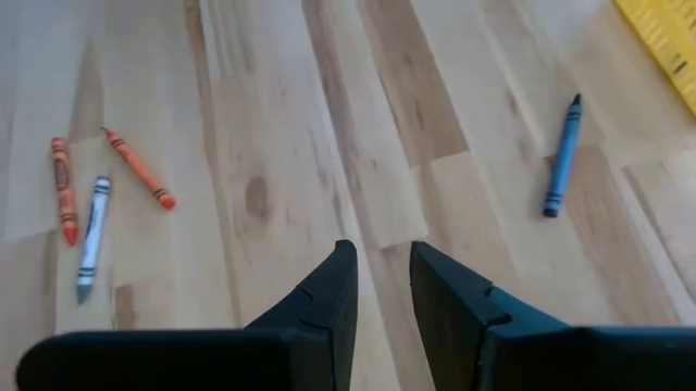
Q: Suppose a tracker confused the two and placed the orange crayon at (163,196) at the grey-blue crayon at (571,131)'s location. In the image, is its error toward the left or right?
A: right
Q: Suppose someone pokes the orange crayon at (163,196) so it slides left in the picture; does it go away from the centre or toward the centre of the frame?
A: away from the centre
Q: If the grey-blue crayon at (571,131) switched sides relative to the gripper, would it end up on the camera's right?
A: no
